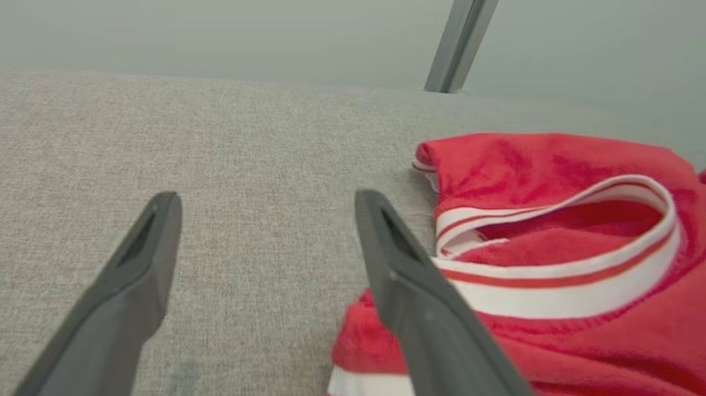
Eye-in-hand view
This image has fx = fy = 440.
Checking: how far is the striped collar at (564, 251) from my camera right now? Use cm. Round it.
17cm.
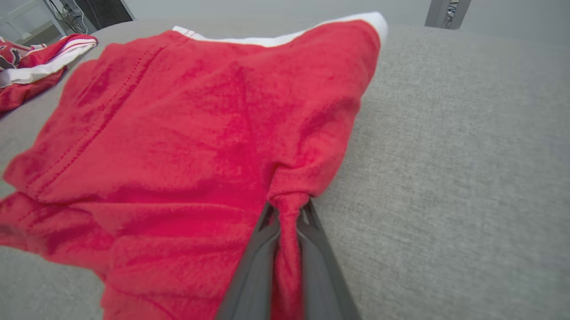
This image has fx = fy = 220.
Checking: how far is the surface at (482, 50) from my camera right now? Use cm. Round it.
17cm.
